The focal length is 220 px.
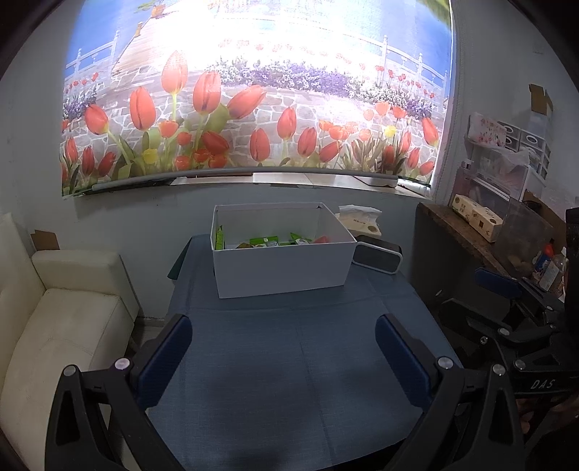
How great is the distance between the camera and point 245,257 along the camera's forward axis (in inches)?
15.45

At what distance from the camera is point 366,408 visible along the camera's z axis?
10.42 inches

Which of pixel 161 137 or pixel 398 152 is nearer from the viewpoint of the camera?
pixel 161 137

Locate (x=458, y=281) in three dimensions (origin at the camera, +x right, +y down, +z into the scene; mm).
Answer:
(1155, 209, 1154)

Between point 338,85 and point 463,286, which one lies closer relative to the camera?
point 338,85

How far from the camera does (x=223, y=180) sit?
678mm

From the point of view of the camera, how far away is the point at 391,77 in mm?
512

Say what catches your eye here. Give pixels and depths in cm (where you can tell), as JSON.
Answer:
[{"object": "white sofa", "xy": [62, 319]}, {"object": "tulip mural wall", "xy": [253, 109], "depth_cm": 52.7}, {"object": "white open box", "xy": [282, 266], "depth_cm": 42.6}, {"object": "blue-clothed table", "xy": [290, 380], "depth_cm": 30.5}, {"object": "dark shelf", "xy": [463, 231], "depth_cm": 59.1}]

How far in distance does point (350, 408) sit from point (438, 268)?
109.3 cm

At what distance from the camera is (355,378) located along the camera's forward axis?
0.312m

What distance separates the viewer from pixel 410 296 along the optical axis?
0.482 metres

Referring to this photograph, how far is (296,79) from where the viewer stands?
1.616 ft

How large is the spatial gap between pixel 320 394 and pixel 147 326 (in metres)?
1.057

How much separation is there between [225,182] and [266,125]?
0.220 metres

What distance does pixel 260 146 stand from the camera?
1.962ft

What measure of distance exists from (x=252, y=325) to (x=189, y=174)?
0.466 m

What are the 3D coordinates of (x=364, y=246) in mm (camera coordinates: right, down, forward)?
(201, -11, 544)
